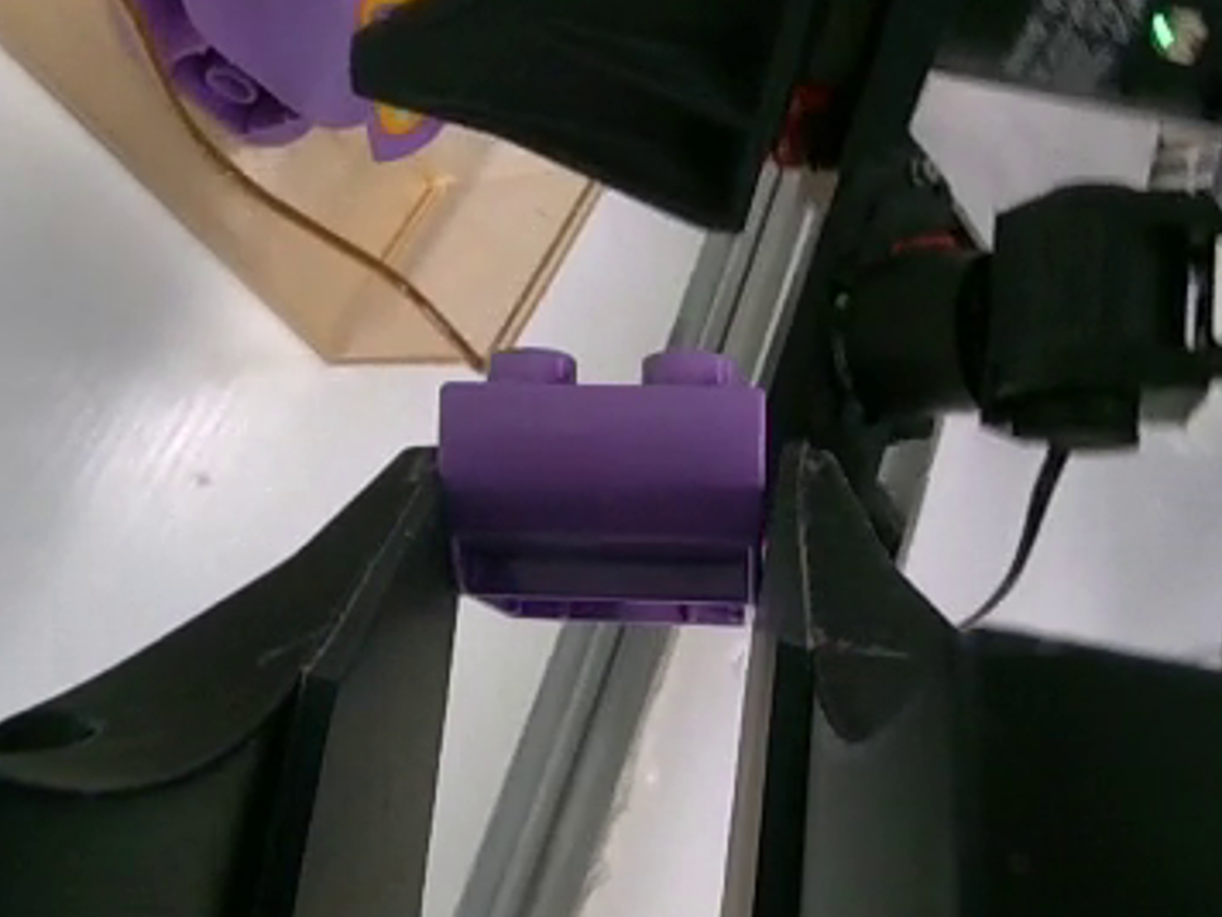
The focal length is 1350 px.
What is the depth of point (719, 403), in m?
0.130
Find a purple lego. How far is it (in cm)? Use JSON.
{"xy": [605, 499], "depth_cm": 13.2}
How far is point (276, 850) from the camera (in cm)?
7.8
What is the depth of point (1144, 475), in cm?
77.3
